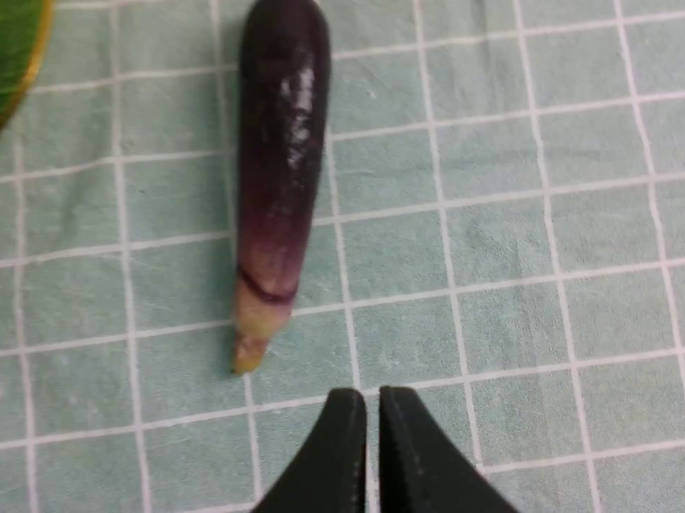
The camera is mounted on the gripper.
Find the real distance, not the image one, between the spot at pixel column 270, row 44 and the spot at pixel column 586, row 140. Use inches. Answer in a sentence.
The distance from the spot at pixel column 270, row 44 to the spot at pixel column 586, row 140 is 6.0 in.
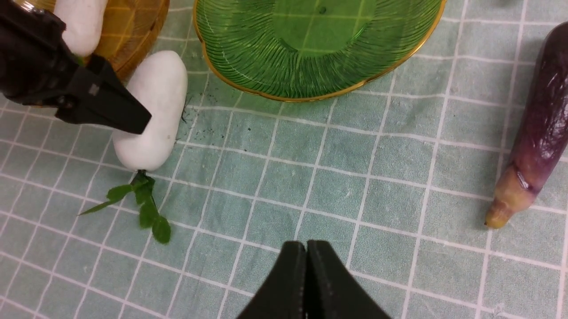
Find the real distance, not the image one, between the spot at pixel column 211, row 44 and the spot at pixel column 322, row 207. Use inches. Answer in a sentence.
The distance from the spot at pixel column 211, row 44 to the spot at pixel column 322, row 207 is 8.0 in.
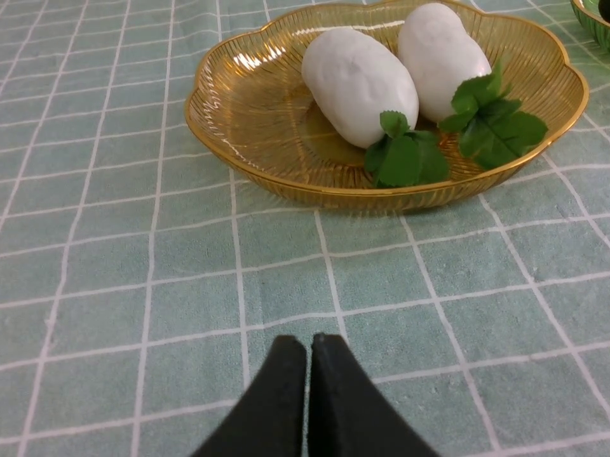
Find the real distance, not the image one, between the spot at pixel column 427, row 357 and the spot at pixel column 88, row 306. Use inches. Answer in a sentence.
The distance from the spot at pixel column 427, row 357 to the spot at pixel column 88, row 306 is 6.7 in.
